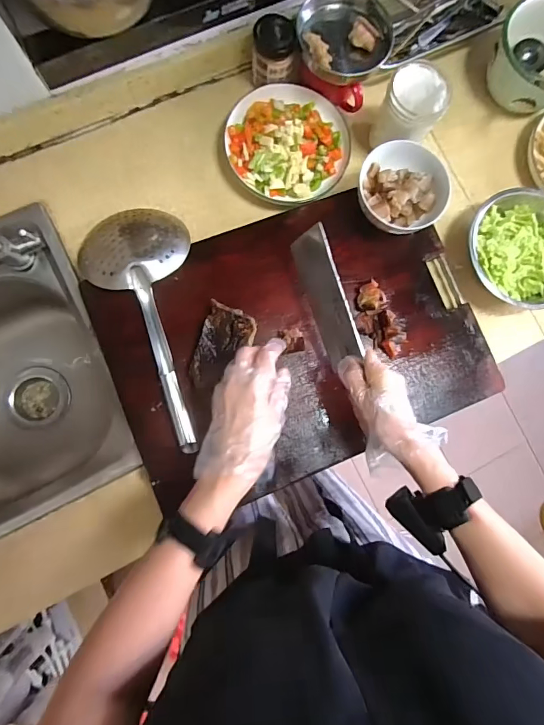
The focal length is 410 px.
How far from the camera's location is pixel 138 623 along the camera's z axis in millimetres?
336

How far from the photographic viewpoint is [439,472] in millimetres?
404

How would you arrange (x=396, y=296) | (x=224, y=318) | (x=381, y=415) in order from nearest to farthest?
(x=381, y=415) < (x=224, y=318) < (x=396, y=296)

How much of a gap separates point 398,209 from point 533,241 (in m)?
0.203

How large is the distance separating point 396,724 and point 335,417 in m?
0.359

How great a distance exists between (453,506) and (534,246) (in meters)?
0.402

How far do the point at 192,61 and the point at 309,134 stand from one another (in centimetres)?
19.7

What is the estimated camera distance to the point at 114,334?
534 mm

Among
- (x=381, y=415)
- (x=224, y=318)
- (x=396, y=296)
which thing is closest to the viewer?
(x=381, y=415)

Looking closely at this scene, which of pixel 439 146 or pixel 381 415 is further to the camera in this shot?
pixel 439 146

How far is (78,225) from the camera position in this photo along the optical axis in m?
0.595

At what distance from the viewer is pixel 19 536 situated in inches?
21.62

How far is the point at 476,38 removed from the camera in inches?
24.79

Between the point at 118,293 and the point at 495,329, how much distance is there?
538 mm

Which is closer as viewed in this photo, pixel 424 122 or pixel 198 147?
pixel 424 122

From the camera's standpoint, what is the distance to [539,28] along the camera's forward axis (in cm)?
60.2

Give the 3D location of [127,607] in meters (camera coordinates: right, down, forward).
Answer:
(-0.117, 0.199, 0.344)

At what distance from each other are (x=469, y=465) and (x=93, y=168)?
55.98 inches

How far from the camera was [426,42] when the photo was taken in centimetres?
60.2

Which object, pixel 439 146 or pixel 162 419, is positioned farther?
pixel 439 146

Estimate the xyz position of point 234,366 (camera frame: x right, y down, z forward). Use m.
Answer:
(-0.039, 0.004, 0.435)

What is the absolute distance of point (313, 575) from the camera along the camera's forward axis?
362mm

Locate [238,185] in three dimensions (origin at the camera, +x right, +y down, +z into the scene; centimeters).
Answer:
(-5.0, -26.7, 62.0)
